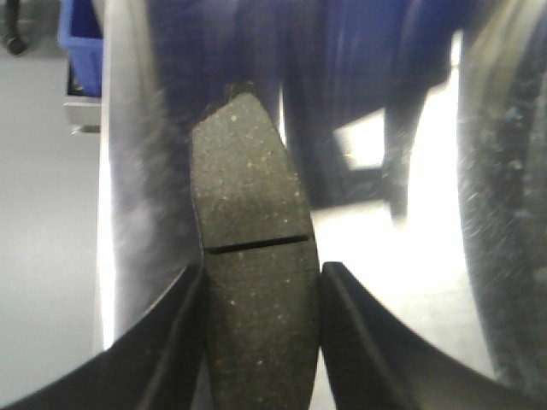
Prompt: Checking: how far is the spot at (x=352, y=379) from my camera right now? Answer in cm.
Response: about 6.5 cm

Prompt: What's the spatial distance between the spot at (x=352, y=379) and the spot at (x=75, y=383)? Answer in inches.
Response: about 1.7 in

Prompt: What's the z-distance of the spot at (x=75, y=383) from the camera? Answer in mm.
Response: about 65 mm

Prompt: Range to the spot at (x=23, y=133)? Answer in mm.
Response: about 1179 mm

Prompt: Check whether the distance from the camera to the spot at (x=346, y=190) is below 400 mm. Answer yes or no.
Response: yes

